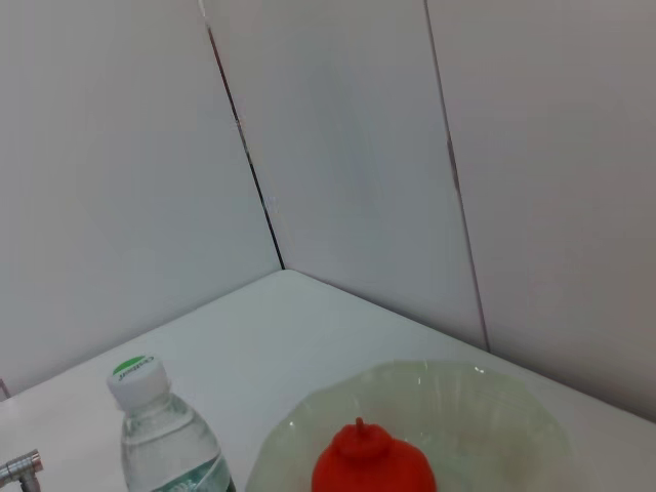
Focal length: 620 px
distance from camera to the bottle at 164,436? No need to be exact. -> About 37 centimetres.
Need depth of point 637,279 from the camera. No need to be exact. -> About 45 centimetres.
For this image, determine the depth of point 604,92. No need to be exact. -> About 41 centimetres.
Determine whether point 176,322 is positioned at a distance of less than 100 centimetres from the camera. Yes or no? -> Yes.
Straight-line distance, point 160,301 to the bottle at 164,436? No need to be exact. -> About 50 centimetres.
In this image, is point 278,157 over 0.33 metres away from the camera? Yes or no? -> Yes.
